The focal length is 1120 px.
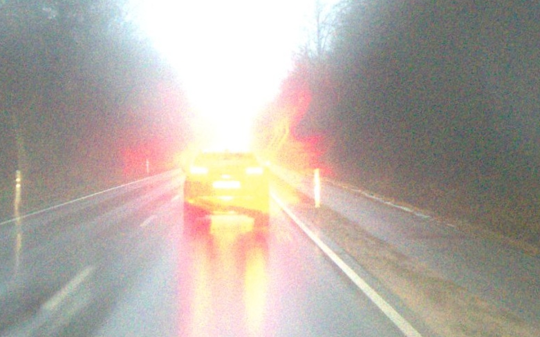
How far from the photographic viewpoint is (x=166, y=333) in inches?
366

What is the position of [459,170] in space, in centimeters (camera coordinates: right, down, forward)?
(758, 10, 4484)

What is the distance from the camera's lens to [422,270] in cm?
1534

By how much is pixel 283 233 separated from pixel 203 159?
6.82 ft

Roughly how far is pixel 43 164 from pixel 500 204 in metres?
14.8

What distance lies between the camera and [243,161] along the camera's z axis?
21.7 metres

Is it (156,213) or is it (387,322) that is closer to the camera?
(387,322)

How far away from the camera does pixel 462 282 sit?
13776 millimetres

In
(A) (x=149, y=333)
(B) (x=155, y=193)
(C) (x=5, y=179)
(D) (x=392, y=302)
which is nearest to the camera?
(A) (x=149, y=333)

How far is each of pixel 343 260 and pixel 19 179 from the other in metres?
17.7

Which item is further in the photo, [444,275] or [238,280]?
[238,280]

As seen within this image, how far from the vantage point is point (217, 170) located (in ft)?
70.7

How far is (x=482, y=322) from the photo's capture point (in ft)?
35.0

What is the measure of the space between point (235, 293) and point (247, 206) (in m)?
1.61

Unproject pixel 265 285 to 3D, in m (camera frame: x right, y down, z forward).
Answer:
(-0.09, 2.16, 21.65)

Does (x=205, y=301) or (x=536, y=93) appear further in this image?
(x=536, y=93)

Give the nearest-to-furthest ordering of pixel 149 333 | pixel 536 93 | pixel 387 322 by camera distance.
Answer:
pixel 149 333 → pixel 387 322 → pixel 536 93

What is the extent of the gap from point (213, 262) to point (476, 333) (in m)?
12.2

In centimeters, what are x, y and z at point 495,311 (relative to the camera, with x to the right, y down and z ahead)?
(226, 137, 1124)

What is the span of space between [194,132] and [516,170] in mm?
15478

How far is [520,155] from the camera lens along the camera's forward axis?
113 feet

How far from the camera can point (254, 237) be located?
2161 centimetres

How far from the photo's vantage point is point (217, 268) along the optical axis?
70.9 ft
